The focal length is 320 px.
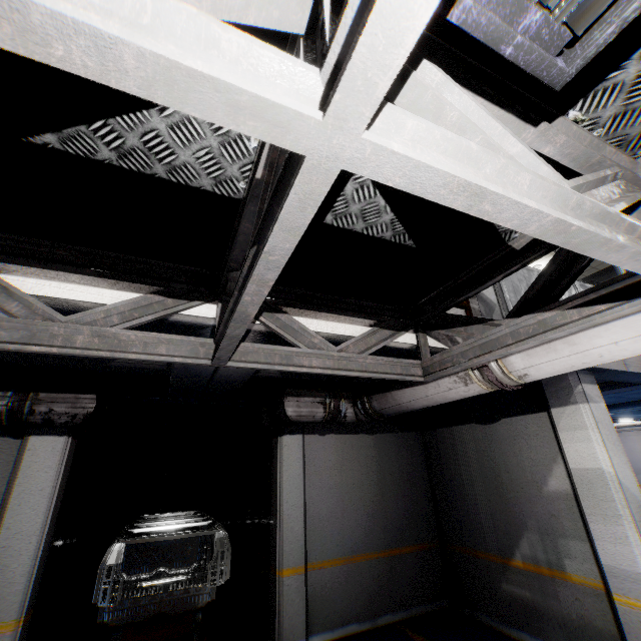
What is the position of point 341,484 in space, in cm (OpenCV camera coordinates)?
(42, 331, 648)

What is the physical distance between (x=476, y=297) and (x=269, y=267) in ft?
12.0

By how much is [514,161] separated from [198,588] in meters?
7.69

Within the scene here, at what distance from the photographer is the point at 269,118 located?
0.72 metres

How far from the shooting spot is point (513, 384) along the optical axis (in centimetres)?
270

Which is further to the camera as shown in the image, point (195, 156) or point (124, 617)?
point (124, 617)

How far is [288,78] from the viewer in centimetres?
79

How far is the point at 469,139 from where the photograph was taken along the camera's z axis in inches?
43.5

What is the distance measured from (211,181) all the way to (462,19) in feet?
4.60

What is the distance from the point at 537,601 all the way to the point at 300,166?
7.18 m

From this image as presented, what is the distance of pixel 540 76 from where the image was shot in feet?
3.49

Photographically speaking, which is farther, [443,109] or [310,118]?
[443,109]

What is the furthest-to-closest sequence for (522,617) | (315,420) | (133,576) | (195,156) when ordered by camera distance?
(133,576), (522,617), (315,420), (195,156)

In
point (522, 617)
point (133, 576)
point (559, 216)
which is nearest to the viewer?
point (559, 216)

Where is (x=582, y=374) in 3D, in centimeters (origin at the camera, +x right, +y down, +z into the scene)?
(386, 79, 473)

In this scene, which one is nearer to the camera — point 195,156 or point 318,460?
point 195,156

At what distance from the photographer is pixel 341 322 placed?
3086 mm

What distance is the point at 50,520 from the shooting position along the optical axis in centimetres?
450

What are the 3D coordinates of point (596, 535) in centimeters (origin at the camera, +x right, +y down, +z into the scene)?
(358, 279, 416)

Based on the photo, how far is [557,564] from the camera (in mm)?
4801

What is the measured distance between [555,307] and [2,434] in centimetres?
700

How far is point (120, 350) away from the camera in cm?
221

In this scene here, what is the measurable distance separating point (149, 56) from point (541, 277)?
250 cm
